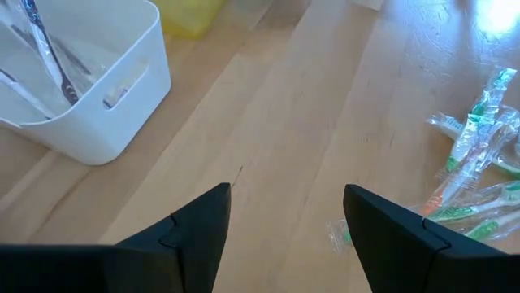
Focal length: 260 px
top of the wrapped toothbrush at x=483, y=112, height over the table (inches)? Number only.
0.6

